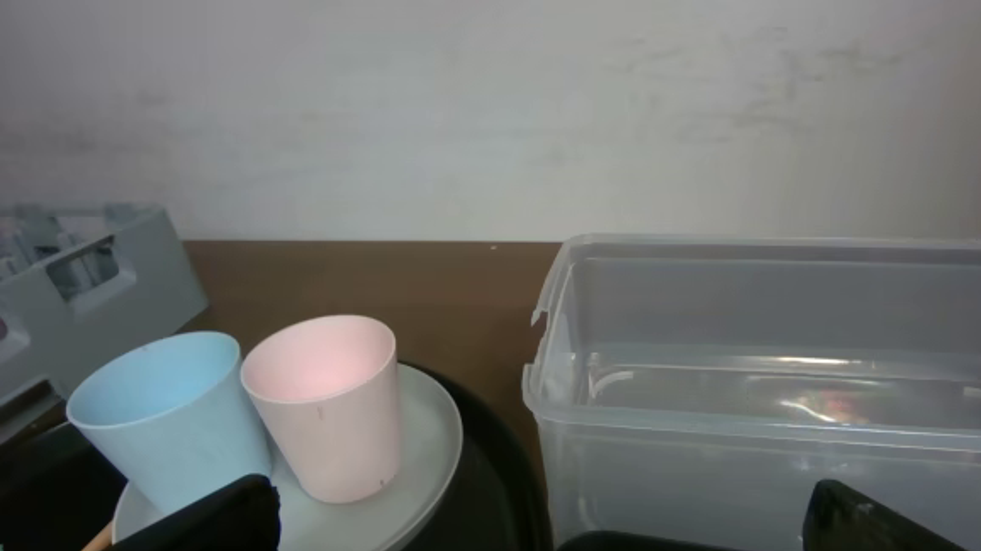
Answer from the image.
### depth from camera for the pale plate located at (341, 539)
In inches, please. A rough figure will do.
Around 11 in

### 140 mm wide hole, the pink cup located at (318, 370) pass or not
Yes

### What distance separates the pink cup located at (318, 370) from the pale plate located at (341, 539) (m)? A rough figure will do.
Around 0.09 m

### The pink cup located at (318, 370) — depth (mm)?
Around 287 mm

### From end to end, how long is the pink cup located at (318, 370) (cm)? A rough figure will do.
Around 10 cm

